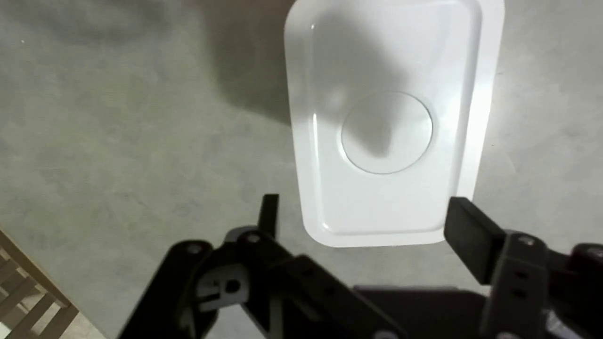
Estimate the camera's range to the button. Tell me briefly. The button is at a depth of 197 mm.
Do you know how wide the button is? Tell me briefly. From the image, the width of the button is estimated at 51 mm.
